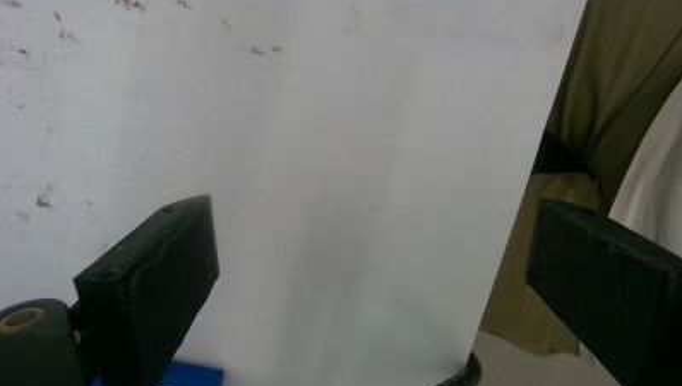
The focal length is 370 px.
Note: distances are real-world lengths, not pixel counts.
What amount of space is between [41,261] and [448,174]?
233 millimetres

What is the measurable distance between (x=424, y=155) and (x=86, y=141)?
183 mm

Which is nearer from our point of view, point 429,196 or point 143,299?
point 143,299

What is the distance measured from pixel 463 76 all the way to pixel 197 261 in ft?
0.557

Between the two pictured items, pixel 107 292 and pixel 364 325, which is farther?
pixel 364 325

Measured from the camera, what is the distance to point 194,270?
8.6cm

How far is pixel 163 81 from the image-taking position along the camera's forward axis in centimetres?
19.4

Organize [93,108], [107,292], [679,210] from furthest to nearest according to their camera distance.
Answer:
[679,210] → [93,108] → [107,292]

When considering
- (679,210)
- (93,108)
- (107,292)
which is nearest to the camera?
(107,292)

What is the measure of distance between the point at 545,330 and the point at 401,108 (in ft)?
0.874

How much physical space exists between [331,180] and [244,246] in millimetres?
61

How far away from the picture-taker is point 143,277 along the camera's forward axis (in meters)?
0.065

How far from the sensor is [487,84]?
0.201 meters

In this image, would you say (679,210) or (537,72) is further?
(679,210)

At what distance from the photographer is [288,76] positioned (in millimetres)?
196

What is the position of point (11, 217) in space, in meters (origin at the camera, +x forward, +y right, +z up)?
(0.201, -0.183, -0.013)

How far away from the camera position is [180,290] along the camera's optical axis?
7.9cm

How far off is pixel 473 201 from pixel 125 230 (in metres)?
0.195

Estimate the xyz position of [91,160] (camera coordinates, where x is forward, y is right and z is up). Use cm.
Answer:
(19.9, -13.6, 1.8)

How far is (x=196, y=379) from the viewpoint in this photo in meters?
0.207

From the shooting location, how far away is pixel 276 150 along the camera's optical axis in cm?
20.2

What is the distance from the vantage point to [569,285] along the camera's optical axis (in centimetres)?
8.2

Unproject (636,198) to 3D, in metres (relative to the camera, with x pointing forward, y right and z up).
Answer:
(0.300, 0.237, -0.004)
